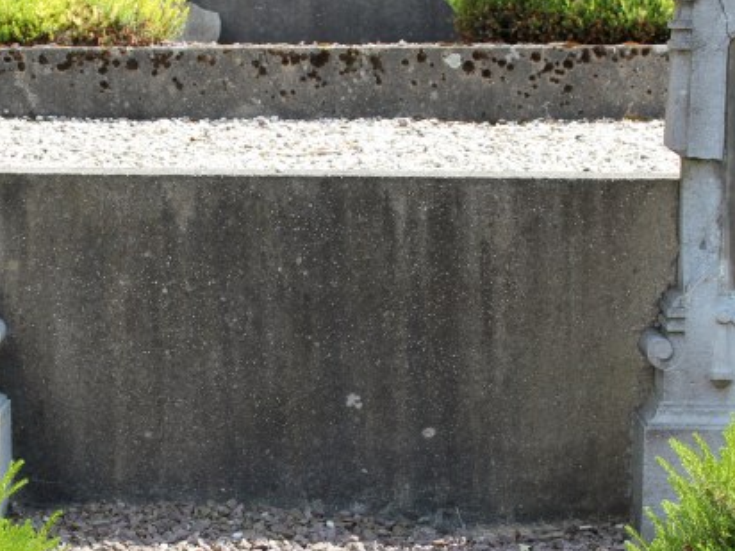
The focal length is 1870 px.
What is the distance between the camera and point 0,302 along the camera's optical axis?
5629mm

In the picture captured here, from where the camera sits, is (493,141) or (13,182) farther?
(493,141)

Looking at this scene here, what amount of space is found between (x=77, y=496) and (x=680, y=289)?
194 centimetres

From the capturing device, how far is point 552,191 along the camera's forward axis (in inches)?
218

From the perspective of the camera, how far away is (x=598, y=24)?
27.0ft

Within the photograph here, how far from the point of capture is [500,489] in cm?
570

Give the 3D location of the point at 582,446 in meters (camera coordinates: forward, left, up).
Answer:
(5.67, -0.65, -0.52)

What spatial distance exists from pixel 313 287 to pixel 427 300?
1.14 feet

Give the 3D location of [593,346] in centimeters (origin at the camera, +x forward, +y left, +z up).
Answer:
(561, -67, -21)

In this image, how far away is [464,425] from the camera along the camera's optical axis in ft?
18.6

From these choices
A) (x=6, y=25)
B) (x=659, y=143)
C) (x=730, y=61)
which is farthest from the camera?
(x=6, y=25)

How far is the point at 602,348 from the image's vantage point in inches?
221

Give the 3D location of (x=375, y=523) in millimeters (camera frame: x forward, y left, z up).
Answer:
(5658, -24, -753)

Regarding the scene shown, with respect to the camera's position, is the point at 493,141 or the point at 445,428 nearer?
the point at 445,428

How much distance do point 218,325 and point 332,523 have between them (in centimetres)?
69

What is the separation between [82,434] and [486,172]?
1.47m

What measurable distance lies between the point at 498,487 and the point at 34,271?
1.55m

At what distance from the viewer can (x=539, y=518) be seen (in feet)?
18.7

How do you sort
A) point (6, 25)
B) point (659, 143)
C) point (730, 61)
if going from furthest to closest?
point (6, 25) > point (659, 143) > point (730, 61)

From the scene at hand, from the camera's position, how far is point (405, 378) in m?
5.67

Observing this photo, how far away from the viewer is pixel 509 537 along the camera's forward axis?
18.2ft

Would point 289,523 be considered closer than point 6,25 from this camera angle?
Yes

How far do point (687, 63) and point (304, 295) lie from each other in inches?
51.8
